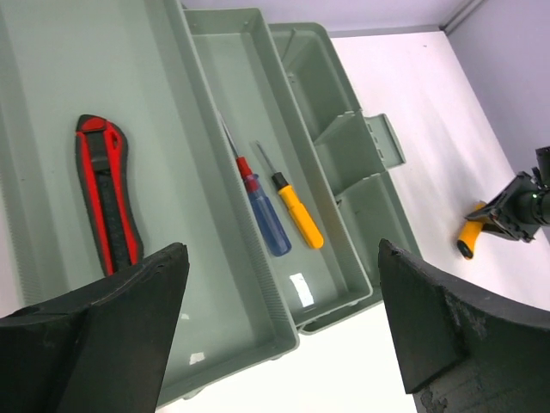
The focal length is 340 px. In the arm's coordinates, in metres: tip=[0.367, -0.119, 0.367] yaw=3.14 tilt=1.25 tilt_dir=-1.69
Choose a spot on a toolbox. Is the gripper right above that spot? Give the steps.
Toolbox: pixel (51, 103)
Where the gripper would land: (225, 290)
Error right in the image ≈ -0.159 m
Error up in the image ≈ 0.149 m
Image right, in the arm's axes = (cos(yaw), sin(yaw)) = (cos(3.14), sin(3.14)) = (-1.000, 0.002)
Image up, in the arm's axes = (-sin(yaw), cos(yaw)) = (-0.002, -1.000)
Move = error right × image right + error up × image up = -0.159 × (-1.000, 0.002) + 0.149 × (-0.002, -1.000) = (0.159, -0.149) m
Target = tip + move = (0.367, -0.119) + (0.159, -0.149) = (0.526, -0.268) m
Length of the move = √(0.159² + (-0.149)²) = 0.218 m
Lined up (within 0.02 m)? 0.218 ≥ 0.02, so no
